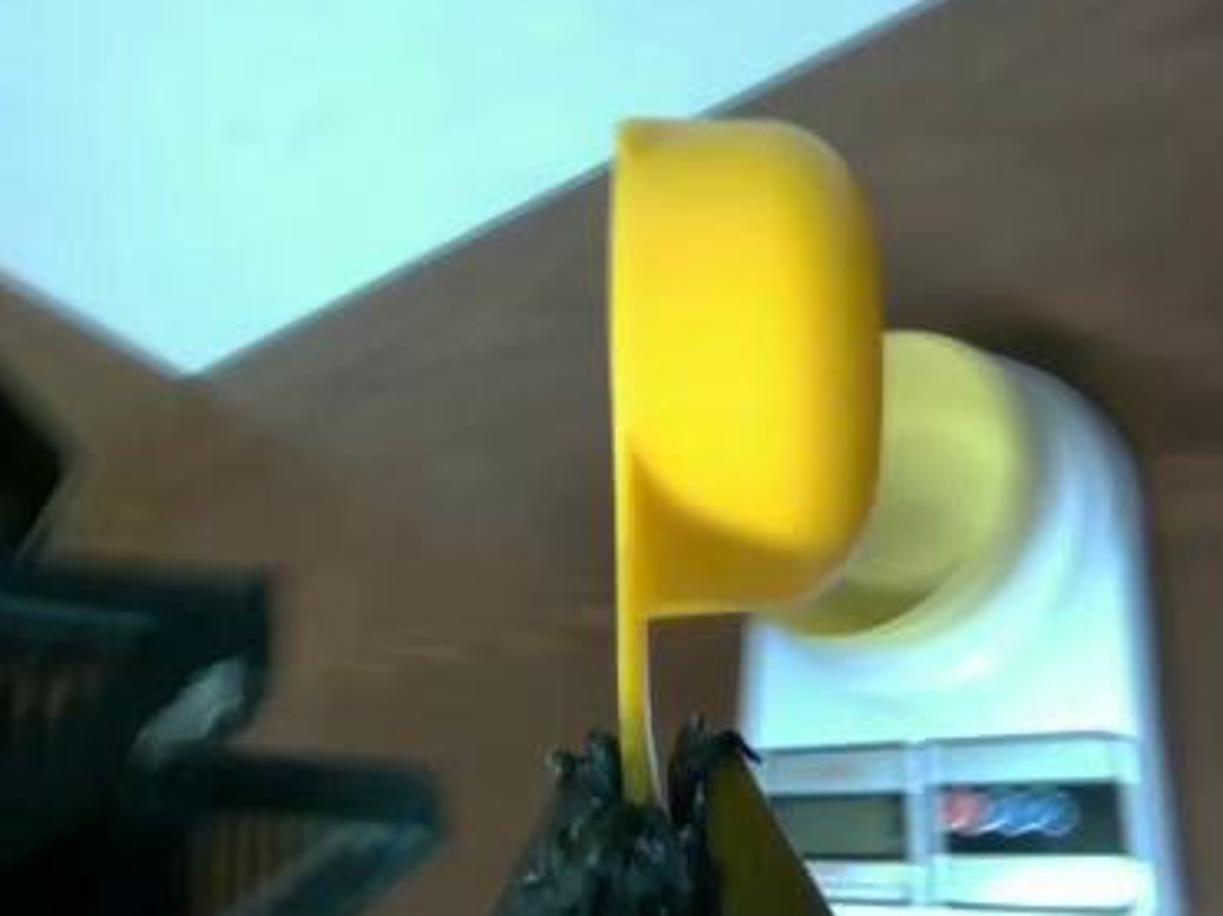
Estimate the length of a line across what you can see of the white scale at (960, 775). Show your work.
Real span ≈ 15.2 cm
Edge pixels: (746, 690), (1150, 647)
Apparent span = √((1150 − 746)² + (690 − 647)²) = 406 px
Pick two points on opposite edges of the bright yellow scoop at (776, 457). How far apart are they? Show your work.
Real span ≈ 2.6 cm
Edge pixels: (616, 461), (877, 455)
Apparent span = √((877 − 616)² + (461 − 455)²) = 261 px
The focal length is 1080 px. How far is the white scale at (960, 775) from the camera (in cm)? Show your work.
Depth = focal length × real span / apparent span = 1080 × 15.2 / 406 = 40.4 cm
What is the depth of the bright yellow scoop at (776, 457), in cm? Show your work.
Depth = focal length × real span / apparent span = 1080 × 2.6 / 261 = 10.8 cm
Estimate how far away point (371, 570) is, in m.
0.70
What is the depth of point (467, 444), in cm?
69.1
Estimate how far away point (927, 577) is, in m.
0.39
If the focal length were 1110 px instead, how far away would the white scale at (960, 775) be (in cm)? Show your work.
Depth = focal length × real span / apparent span = 1110 × 15.2 / 406 = 41.6 cm
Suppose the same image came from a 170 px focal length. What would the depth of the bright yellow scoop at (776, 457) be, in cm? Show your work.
Depth = focal length × real span / apparent span = 170 × 2.6 / 261 = 1.7 cm
